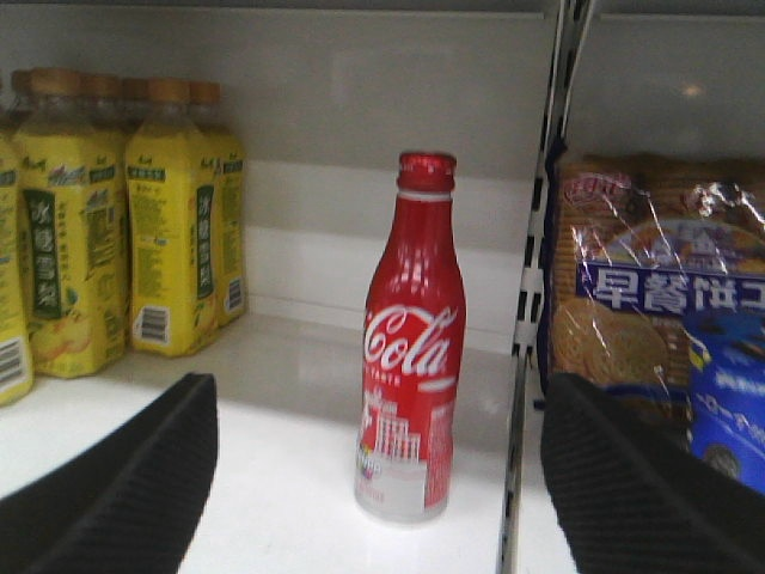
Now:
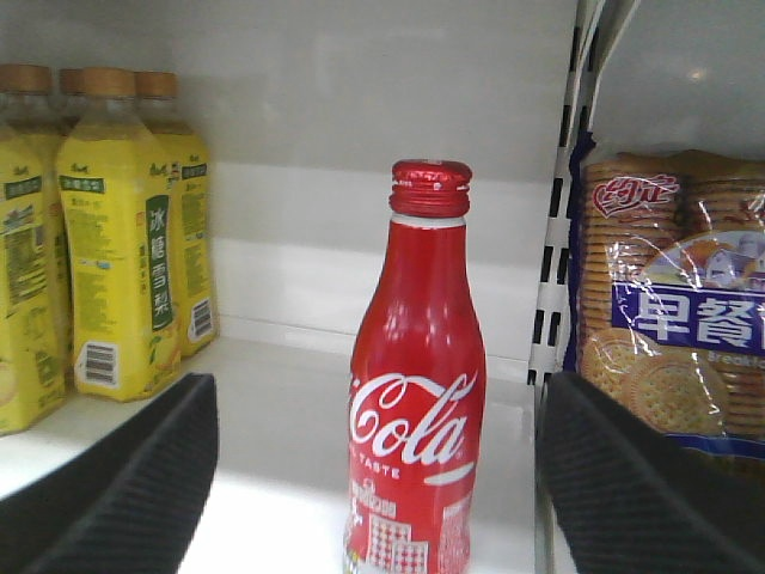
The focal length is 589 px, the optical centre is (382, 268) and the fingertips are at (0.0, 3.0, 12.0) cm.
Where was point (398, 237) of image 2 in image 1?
[402, 209]
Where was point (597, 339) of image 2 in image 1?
[564, 308]
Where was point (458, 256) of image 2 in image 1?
[445, 223]
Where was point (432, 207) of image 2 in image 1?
[427, 186]
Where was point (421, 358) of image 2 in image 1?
[417, 294]
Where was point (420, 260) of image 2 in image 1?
[417, 225]
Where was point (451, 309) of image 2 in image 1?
[439, 261]
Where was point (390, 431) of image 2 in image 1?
[393, 349]
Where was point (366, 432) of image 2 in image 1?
[376, 351]
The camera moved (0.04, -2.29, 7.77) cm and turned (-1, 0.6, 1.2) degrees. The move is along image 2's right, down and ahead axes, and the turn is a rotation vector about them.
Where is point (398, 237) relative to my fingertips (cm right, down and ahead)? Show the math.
In image 1: (402, 209)
Lens distortion: small
With the camera's turn undone = (402, 209) rotated by (1, -0.6, -1.2) degrees = (395, 198)
Parallax in y = 198 - 237 = -39 px
Pixels from centre = 198 - 268 = -70 px
Depth = (focal length · move down - pixels from centre · move ahead) / parallax = (589 · (-2.29) - (-70) · 7.77) / (-39) = (-1348.81 - (-543.9)) / (-39) = -804.91 / (-39) = 20.6 cm
Right of the camera = (x - centre x) · depth / focal length = (398 - 382) · 20.6 / 589 = 0.6 cm
Down from the camera = (y - centre y) · depth / focal length = (237 - 268) · 20.6 / 589 = -1.1 cm
From the fingertips = (right, down, depth) - fingertips = (0.6, -1.1, 20.6) - (0.0, 3.0, 12.0) = (0.6, -4.1, 8.6) cm
If I closed now, would that point be between the fingertips? no
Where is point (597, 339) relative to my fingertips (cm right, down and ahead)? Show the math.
In image 1: (564, 308)
Lens distortion: small
With the camera's turn undone = (564, 308) rotated by (1, -0.6, -1.2) degrees = (558, 294)
Parallax in y = 294 - 339 = -45 px
Pixels from centre = 294 - 268 = 26 px
Depth = (focal length · move down - pixels from centre · move ahead) / parallax = (589 · (-2.29) - 26 · 7.77) / (-45) = (-1348.81 - 202.02) / (-45) = -1550.83 / (-45) = 34.5 cm
Right of the camera = (x - centre x) · depth / focal length = (597 - 382) · 34.5 / 589 = 12.6 cm
Down from the camera = (y - centre y) · depth / focal length = (339 - 268) · 34.5 / 589 = 4.2 cm
From the fingertips = (right, down, depth) - fingertips = (12.6, 4.2, 34.5) - (0.0, 3.0, 12.0) = (12.6, 1.2, 22.5) cm
If I closed now, would that point be between the fingertips? no
